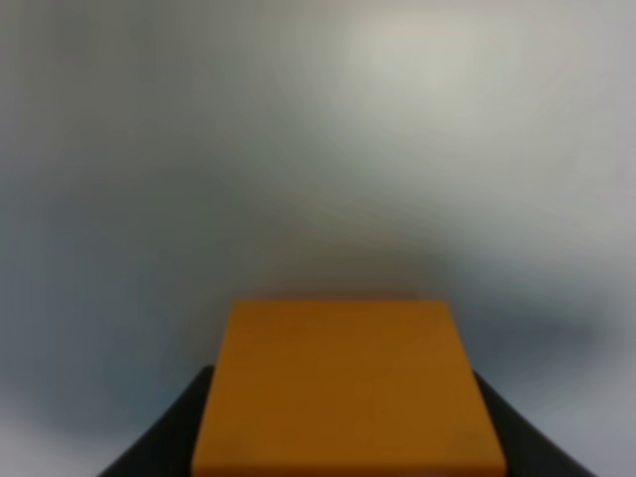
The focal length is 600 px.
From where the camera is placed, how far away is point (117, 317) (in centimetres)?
13.3

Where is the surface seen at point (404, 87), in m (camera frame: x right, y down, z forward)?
(0.016, -0.027, 0.110)

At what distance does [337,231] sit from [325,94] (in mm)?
28

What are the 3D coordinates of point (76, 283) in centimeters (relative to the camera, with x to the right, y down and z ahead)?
(-5.1, 1.0, 12.9)

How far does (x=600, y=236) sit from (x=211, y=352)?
0.087 meters

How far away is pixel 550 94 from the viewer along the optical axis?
4.38 inches

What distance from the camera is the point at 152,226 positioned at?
12.3 cm

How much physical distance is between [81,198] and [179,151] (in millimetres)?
22

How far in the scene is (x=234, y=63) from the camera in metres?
0.108

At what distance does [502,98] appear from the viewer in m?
0.111

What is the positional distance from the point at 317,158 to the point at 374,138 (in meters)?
0.011

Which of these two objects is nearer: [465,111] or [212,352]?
[465,111]

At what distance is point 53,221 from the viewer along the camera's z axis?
0.122 meters

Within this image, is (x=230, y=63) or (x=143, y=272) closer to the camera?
(x=230, y=63)

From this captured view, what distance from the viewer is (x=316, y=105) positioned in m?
0.111

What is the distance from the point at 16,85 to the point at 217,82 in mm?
36

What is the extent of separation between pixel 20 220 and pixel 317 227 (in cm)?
5.9

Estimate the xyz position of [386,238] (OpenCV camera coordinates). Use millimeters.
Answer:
(14, 1, 124)

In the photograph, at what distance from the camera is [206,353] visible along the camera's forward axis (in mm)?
137

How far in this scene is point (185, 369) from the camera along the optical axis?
0.456ft

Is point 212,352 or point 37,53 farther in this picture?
point 212,352
